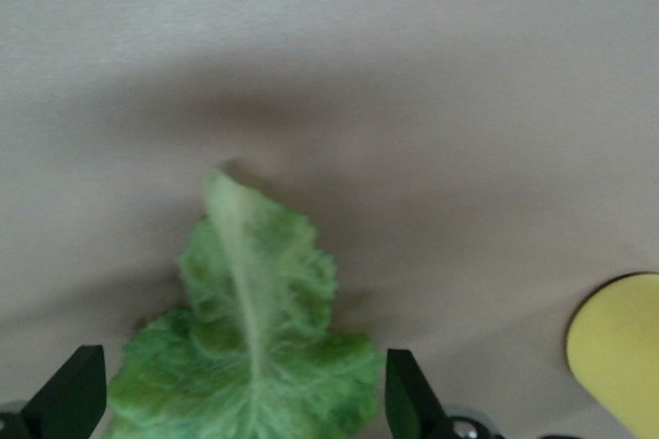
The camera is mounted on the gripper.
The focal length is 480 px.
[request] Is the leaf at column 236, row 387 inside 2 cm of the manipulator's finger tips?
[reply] no
